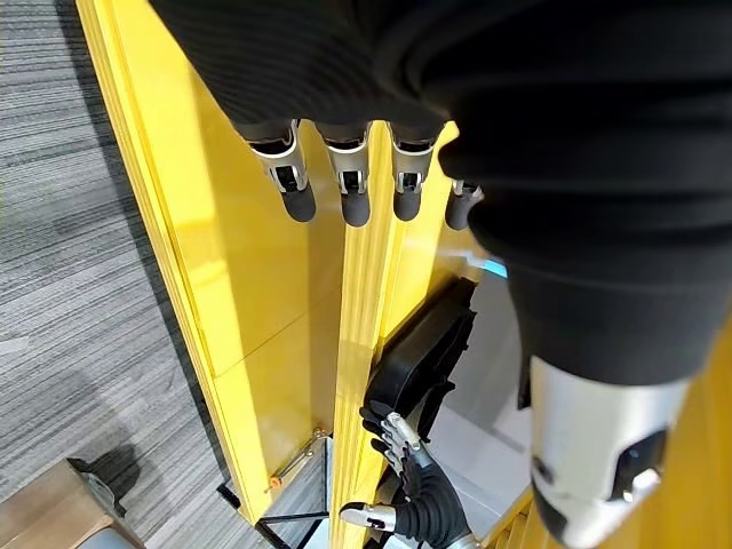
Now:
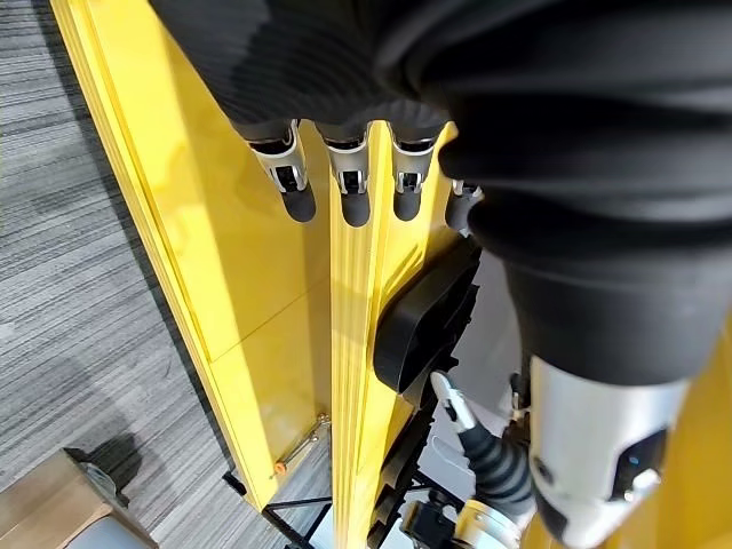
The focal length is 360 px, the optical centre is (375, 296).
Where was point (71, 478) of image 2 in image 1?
[73, 489]
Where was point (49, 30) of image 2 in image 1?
[80, 63]
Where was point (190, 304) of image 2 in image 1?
[199, 323]
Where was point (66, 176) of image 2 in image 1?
[88, 199]
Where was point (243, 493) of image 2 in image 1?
[236, 506]
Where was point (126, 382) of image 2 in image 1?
[130, 394]
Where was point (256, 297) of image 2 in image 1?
[261, 315]
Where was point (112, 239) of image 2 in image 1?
[126, 257]
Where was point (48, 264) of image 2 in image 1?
[65, 281]
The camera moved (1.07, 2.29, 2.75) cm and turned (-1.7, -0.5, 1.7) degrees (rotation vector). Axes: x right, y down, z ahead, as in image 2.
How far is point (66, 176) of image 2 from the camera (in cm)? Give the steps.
In image 1: (88, 199)
Lens distortion: small
Without the rotation = (88, 199) rotated by (1.7, 0.5, -1.7) degrees = (88, 197)
Shift in x = 88 - 66 = 22 px
Pixels from centre = 88 - 375 = -287 px
Depth = (focal length * move right - pixels from centre * move ahead) / shift = (360 * 1.07 - (-287) * 2.75) / 22 = (385.2 - (-789.25)) / 22 = 1174.45 / 22 = 53.4 cm
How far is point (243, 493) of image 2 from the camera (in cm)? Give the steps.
In image 1: (236, 506)
Lens distortion: small
Without the rotation = (236, 506) rotated by (1.7, 0.5, -1.7) degrees = (248, 495)
Shift in x = 248 - 243 = 5 px, too small to triangulate
Depth ~ 126.1 cm
